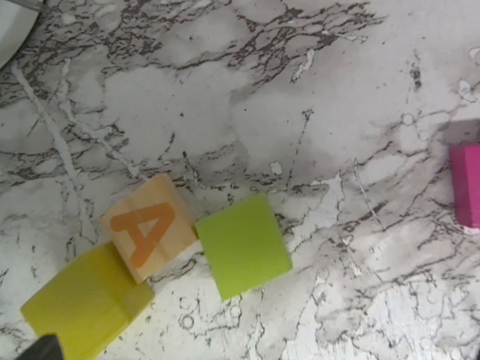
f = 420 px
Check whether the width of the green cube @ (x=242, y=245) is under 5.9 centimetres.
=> Yes.
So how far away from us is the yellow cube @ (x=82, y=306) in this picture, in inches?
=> ~5.9 inches.
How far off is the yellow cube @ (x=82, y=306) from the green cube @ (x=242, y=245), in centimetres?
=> ~6.1 centimetres.
